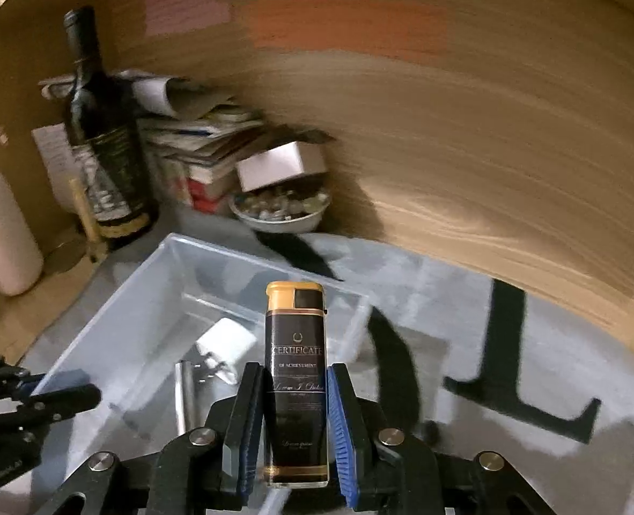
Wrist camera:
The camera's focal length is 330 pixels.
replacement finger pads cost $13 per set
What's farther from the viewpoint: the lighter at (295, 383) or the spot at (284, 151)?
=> spot at (284, 151)
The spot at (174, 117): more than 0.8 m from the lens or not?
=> No.
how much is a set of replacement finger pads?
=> A set costs $13.
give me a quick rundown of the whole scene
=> A black gripper with blue pads is in front of a clear plastic bin sitting on a grey cloth with large black lettering, and it has a black and gold item between its fingers. Behind the bin there's a dark bottle, a stack of papers and a bowl with a small white box on top. A wood-grain panel fills the background.
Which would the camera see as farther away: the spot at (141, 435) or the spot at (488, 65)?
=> spot at (488, 65)
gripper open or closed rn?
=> Closed on an object
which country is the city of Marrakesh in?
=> Morocco
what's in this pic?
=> A robot gripper is holding up an upright black and gold object printed with the word "Certificate" over a clear plastic bin.
